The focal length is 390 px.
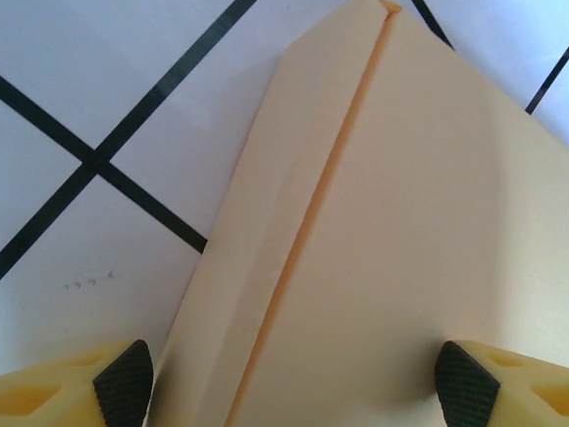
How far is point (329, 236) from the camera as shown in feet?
0.26

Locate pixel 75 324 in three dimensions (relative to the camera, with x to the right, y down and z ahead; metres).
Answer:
(-0.051, 0.027, 0.093)

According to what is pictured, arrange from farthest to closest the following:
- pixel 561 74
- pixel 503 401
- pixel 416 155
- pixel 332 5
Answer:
pixel 561 74, pixel 332 5, pixel 416 155, pixel 503 401

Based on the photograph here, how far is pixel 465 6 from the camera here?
0.13m

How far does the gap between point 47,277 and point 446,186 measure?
3.76 inches

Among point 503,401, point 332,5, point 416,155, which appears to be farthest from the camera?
point 332,5

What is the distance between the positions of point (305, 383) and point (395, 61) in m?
0.07

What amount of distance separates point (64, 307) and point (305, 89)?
76mm

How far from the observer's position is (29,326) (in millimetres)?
89

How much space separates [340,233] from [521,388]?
42 mm

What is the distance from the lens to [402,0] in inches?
4.69

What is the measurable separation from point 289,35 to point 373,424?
10.1cm

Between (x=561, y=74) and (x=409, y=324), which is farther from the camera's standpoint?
(x=561, y=74)

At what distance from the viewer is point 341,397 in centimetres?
8.4

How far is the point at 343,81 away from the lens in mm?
78

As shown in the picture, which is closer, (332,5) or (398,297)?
(398,297)

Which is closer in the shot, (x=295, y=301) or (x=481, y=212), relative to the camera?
(x=295, y=301)

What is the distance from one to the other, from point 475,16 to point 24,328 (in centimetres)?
16.2

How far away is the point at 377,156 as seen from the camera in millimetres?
82

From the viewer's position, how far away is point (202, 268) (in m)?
0.10

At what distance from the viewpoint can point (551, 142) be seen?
0.356 feet

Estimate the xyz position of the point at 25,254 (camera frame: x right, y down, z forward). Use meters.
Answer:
(-0.058, 0.009, 0.087)

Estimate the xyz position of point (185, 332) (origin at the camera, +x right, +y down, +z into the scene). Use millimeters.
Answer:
(-23, 28, 90)
